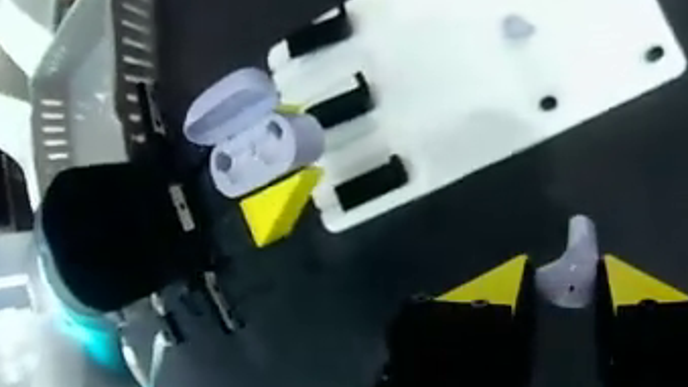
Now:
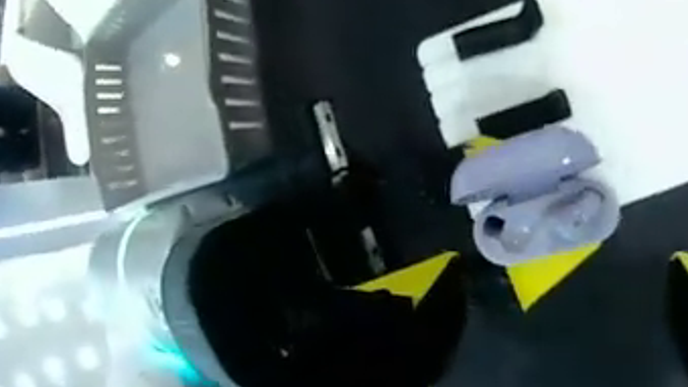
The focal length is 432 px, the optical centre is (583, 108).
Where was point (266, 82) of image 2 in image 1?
[164, 97]
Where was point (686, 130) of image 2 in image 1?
[490, 105]
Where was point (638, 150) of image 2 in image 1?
[447, 130]
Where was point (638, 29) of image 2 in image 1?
[442, 13]
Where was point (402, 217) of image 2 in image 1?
hidden
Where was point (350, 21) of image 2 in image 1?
[222, 36]
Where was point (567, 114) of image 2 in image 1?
[372, 97]
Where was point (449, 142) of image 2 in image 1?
hidden
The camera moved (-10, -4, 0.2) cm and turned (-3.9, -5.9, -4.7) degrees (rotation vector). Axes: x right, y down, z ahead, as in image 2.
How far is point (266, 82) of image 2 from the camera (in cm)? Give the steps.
In image 1: (164, 97)
Lens distortion: too large to triangulate
Depth ≈ 31.2 cm
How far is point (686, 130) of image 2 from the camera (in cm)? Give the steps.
In image 1: (490, 105)
Lens distortion: small
Corrected for the turn = (490, 105) rotated by (3.9, 5.9, 4.7) degrees = (537, 70)
Shift in x = 537 - 686 = -149 px
Pixels from centre = 537 - 583 = -46 px
Depth = (focal length × move right - pixels from centre × move ahead) / shift = (432 × (-10) - (-46) × 0.2) / (-149) = (-4320 - (-9.2)) / (-149) = -4310.8 / (-149) = 28.9 cm
